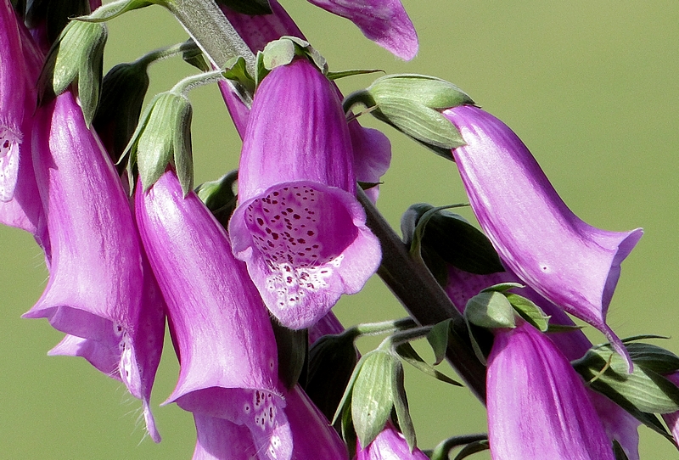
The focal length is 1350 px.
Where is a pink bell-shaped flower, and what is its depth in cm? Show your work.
Pixel: (300, 199)
Edge pixels: (290, 64), (311, 323)
Span in the image = sqrt((311 - 290)^2 + (323 - 64)^2) = 260 px
Real span ≈ 3.6 cm
Depth = focal length * real span / span in the image = 1350 * 3.6 / 260 = 18.7 cm
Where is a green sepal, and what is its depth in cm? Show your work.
Pixel: (414, 108)
Edge pixels: (350, 94), (463, 140)
Span in the image = sqrt((463 - 350)^2 + (140 - 94)^2) = 122 px
Real span ≈ 1.8 cm
Depth = focal length * real span / span in the image = 1350 * 1.8 / 122 = 19.9 cm
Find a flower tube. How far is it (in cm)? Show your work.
Pixel: (92, 255)
Edge pixels: (57, 97), (156, 440)
Span in the image = sqrt((156 - 57)^2 + (440 - 97)^2) = 357 px
Real span ≈ 5.3 cm
Depth = focal length * real span / span in the image = 1350 * 5.3 / 357 = 20.0 cm
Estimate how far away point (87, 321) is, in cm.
20.3
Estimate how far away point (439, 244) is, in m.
0.227
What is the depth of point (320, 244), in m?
0.192
